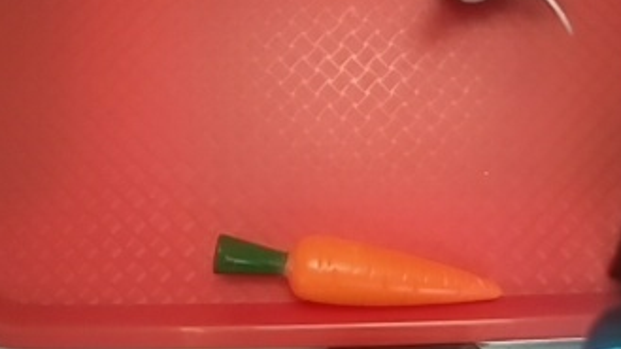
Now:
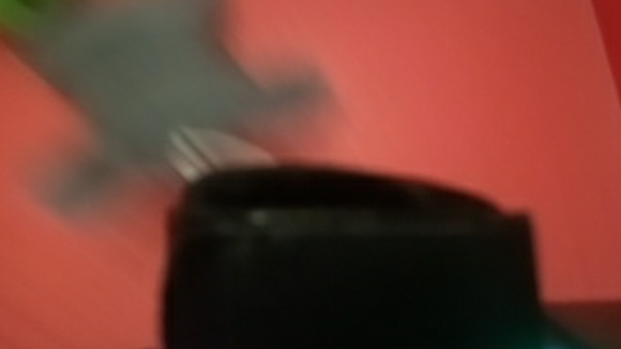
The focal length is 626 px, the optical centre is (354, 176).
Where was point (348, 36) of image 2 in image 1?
out of view
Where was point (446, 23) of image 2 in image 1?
out of view
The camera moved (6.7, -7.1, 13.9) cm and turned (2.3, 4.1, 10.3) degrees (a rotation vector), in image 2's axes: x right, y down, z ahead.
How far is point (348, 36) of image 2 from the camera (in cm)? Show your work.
In image 1: out of view, so can't triangulate
Depth ≈ 17.5 cm
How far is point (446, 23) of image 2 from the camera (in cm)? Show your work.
In image 1: out of view, so can't triangulate
Depth ≈ 17.7 cm
